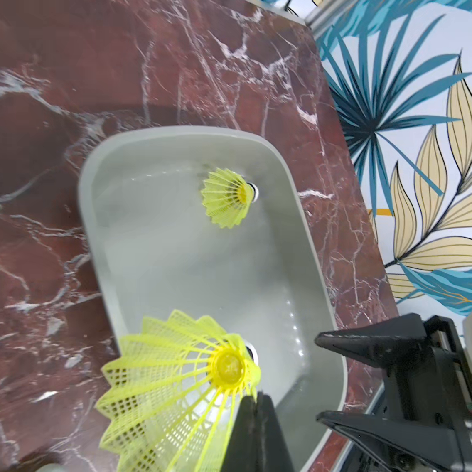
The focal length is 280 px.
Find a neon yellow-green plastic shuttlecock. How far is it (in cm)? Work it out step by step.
Position in the image: (229, 194)
Endpoints: (212, 221), (238, 173)
Size in the image = √((238 - 212)² + (221 - 173)²) = 55 px
Physical size ≈ 6.3 cm
Depth = focal length · physical size / size in the image = 280 · 6.3 / 55 = 32.1 cm
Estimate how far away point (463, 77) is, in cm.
51.8
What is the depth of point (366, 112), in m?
0.65
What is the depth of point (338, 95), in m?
0.68
